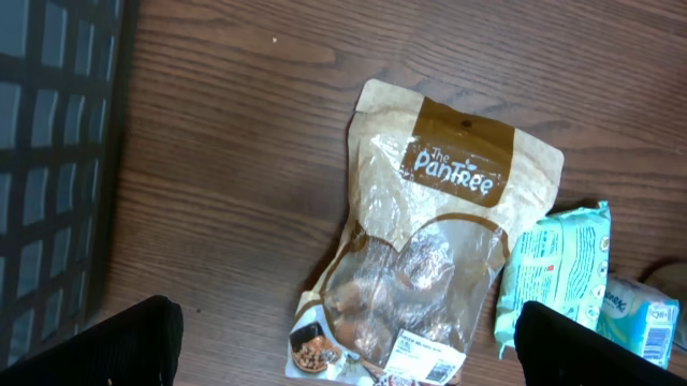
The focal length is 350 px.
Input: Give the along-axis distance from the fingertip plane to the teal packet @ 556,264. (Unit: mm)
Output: 135
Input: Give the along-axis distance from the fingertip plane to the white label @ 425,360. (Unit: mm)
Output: 100
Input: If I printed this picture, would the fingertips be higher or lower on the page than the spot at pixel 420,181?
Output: Lower
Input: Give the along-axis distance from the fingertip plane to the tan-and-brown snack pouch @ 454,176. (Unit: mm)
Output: 143
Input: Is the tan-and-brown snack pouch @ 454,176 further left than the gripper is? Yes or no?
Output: No
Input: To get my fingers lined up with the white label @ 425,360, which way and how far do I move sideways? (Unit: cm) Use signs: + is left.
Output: -5.9
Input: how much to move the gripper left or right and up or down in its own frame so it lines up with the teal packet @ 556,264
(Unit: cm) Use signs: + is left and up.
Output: (-15.6, -8.6)
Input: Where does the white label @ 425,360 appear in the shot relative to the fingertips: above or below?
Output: Below
